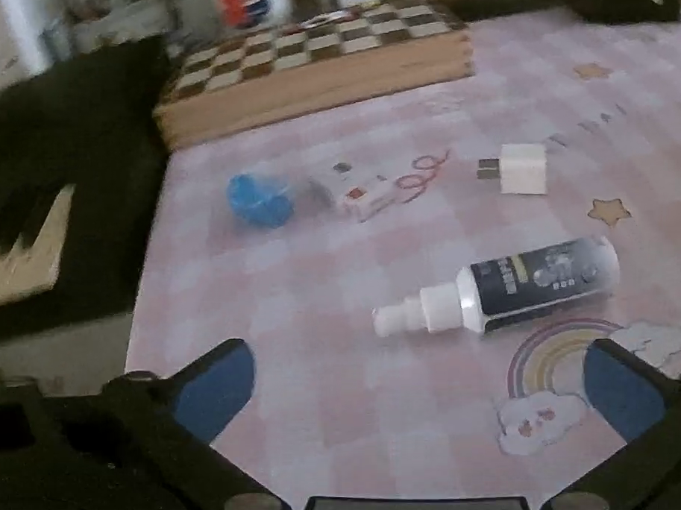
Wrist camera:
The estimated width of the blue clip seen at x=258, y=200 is 4.3 cm.
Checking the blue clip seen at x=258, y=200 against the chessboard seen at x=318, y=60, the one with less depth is the blue clip.
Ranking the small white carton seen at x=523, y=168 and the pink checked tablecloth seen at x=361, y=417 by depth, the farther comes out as the small white carton.
